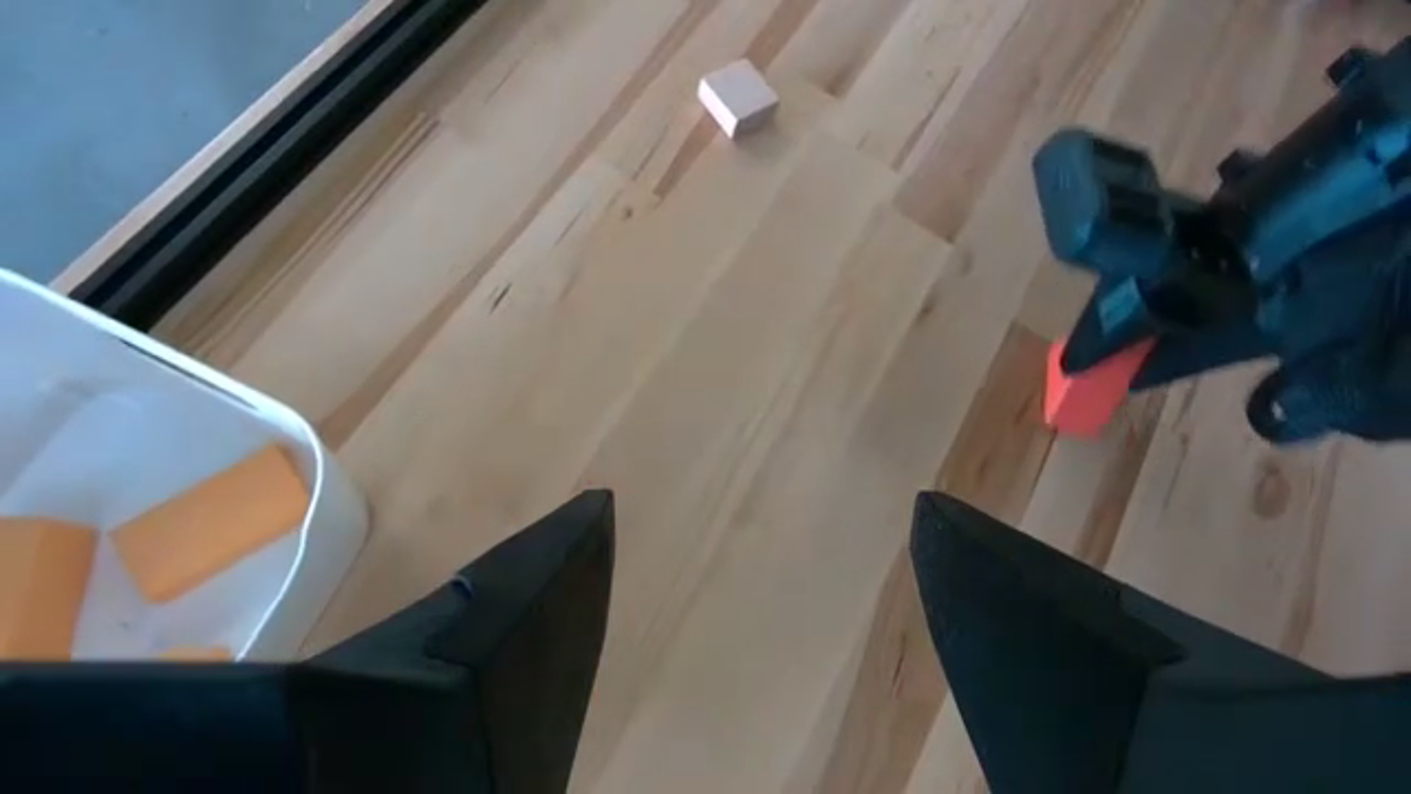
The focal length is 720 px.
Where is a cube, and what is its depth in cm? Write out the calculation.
Pixel: (737, 95)
Endpoints: (717, 70), (760, 126)
Apparent size = sqrt((760 - 717)^2 + (126 - 70)^2) = 71 px
Actual size: about 3.6 cm
Distance from the camera = focal length * actual size / apparent size = 720 * 3.6 / 71 = 36.5 cm
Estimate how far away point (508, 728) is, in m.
0.062
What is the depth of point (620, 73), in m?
0.373
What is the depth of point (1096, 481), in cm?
34.1
